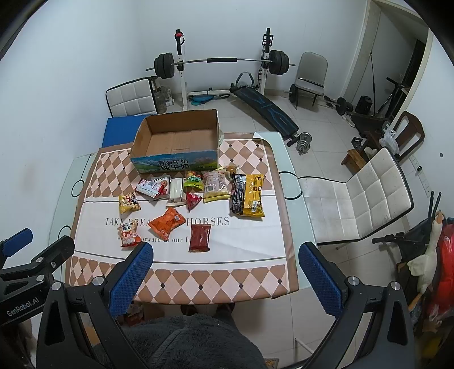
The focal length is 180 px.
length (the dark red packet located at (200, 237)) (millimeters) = 95
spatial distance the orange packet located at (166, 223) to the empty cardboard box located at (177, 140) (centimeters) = 41.5
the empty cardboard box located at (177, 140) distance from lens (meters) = 0.780
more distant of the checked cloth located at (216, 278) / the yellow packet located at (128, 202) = yellow packet
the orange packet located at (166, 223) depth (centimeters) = 55.5
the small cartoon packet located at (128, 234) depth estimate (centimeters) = 52.1
